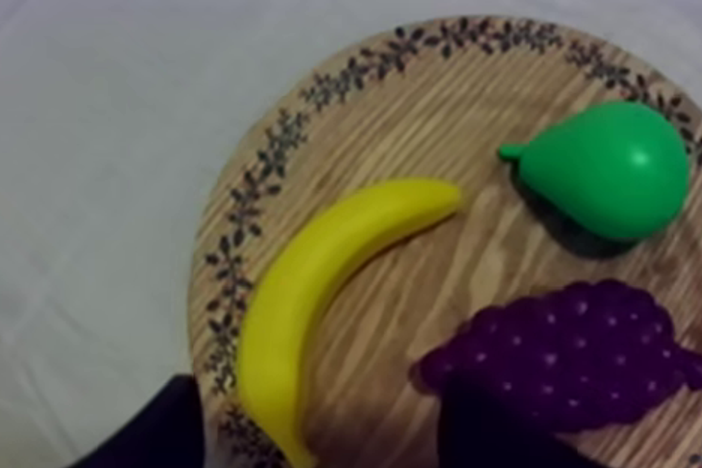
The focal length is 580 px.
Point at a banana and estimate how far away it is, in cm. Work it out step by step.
Location: (314, 287)
Endpoints: (257, 424), (396, 179)
Span in pixels = sqrt((396 - 257)**2 + (424 - 179)**2) = 282 px
Actual span ~ 13.5 cm
Depth = focal length * actual span / span in pixels = 580 * 13.5 / 282 = 27.8 cm
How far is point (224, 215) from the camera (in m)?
0.309
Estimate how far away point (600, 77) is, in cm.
29.3
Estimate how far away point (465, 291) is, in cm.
29.1
